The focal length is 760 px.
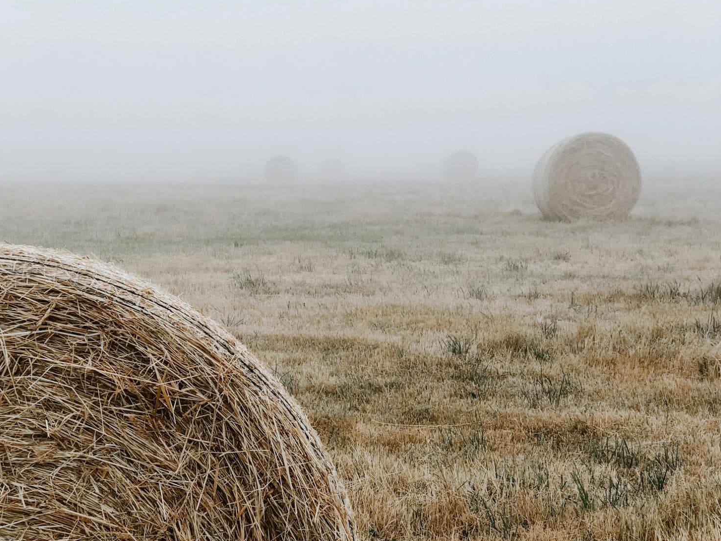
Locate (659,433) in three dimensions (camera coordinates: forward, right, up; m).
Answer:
(5.15, 2.02, -1.10)

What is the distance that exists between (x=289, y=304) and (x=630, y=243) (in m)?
7.70

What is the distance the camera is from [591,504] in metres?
4.05

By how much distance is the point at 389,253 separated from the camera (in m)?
13.5

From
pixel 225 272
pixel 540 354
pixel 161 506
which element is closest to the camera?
pixel 161 506

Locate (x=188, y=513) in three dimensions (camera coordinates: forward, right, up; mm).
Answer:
(2775, -628, -886)

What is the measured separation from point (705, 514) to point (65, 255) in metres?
3.33

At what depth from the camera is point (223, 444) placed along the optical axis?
284 centimetres

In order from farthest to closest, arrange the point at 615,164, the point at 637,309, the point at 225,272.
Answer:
the point at 615,164, the point at 225,272, the point at 637,309

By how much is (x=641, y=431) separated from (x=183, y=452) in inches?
140

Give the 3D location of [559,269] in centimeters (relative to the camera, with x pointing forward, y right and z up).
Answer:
(1149, 300, 2)

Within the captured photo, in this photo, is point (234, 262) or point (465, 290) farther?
point (234, 262)

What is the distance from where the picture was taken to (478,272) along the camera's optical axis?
37.4ft

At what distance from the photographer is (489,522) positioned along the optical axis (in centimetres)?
394

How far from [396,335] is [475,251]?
20.2 feet

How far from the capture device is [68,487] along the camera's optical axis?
2.70 meters

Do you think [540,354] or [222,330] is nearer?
[222,330]

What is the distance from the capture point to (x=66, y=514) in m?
2.70

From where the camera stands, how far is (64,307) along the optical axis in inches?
109

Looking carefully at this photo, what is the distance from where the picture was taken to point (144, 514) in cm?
273

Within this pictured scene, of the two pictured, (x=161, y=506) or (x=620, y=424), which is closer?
(x=161, y=506)

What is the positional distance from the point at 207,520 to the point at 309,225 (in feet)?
52.6

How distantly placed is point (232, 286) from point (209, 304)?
3.93ft
